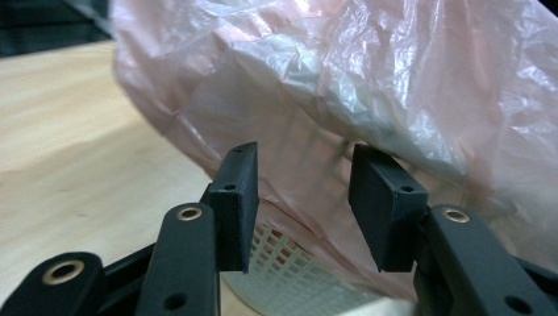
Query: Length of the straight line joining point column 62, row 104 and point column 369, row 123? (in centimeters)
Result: Straight line: 43.9 centimeters.
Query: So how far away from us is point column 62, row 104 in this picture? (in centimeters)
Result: Somewhere near 38.3 centimeters.
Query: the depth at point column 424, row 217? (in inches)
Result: I'd estimate 3.0 inches.
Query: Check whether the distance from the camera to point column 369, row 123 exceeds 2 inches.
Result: Yes
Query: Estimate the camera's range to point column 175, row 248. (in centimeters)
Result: Roughly 6.0 centimeters from the viewpoint.
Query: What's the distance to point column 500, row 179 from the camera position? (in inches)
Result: Its depth is about 3.5 inches.
